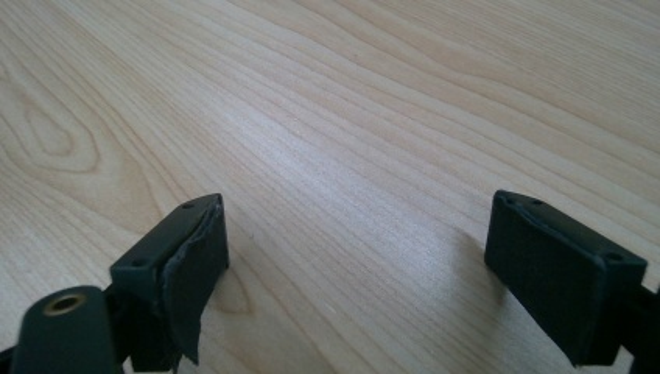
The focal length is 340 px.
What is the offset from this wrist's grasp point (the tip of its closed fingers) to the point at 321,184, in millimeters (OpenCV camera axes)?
(-12, -7, 7)

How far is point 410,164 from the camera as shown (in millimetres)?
123

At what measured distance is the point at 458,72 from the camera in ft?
0.472

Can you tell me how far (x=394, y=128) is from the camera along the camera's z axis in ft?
0.428

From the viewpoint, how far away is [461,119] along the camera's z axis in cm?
13.3

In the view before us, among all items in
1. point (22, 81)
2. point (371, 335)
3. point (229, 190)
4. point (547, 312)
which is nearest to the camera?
point (547, 312)

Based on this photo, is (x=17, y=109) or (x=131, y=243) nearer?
(x=131, y=243)

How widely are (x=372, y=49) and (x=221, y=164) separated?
0.084m

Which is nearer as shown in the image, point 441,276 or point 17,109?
point 441,276

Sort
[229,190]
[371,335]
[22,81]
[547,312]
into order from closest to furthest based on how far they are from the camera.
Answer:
[547,312], [371,335], [229,190], [22,81]

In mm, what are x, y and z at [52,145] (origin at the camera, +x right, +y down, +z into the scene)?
(-105, -15, 127)

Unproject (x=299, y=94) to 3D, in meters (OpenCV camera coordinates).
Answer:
(-0.012, -0.038, 0.138)

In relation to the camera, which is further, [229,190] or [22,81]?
[22,81]

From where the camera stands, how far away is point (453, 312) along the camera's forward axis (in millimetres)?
101

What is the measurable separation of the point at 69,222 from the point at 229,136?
6.1cm

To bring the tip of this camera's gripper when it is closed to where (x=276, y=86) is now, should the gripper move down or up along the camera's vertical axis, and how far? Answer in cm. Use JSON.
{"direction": "up", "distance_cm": 4.8}

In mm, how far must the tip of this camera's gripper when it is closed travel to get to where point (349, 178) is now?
13

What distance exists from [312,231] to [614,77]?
5.70 inches

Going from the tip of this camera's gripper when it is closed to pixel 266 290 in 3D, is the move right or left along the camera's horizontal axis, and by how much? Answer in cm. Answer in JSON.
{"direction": "left", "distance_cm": 2.8}

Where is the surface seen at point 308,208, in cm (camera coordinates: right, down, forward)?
(-0.7, 0.7, 11.6)

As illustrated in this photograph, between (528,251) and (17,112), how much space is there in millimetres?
184

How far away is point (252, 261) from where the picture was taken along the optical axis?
107 millimetres

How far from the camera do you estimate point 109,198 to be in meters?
0.117

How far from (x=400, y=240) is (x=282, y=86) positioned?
79 millimetres

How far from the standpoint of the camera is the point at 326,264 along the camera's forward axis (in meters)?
0.107

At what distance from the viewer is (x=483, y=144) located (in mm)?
127

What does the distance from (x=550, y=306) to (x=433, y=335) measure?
3.7cm
